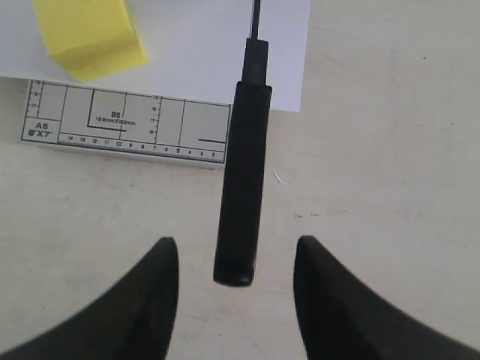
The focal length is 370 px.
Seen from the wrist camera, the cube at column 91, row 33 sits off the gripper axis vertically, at 6.7 centimetres up.
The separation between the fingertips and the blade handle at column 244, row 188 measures 5.7 centimetres.
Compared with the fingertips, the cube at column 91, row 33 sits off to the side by 10.1 centimetres to the left.
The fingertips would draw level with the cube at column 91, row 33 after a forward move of 17.8 centimetres.
